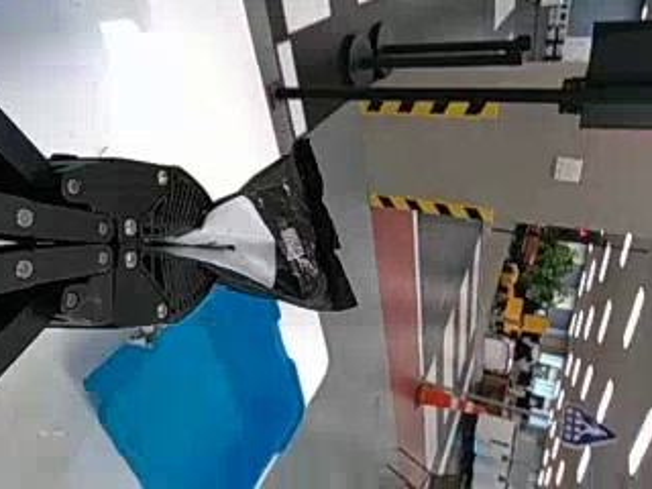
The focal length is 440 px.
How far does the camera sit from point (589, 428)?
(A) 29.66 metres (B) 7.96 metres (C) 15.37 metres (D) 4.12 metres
(D)
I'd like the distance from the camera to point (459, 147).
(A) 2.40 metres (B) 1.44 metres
(A)
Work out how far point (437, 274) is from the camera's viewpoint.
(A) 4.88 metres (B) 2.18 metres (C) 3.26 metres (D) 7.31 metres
(A)
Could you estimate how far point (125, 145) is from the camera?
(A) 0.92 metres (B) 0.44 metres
(B)
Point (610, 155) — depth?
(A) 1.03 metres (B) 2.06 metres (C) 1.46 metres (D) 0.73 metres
(B)
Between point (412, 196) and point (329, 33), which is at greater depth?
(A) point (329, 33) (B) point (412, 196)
(B)
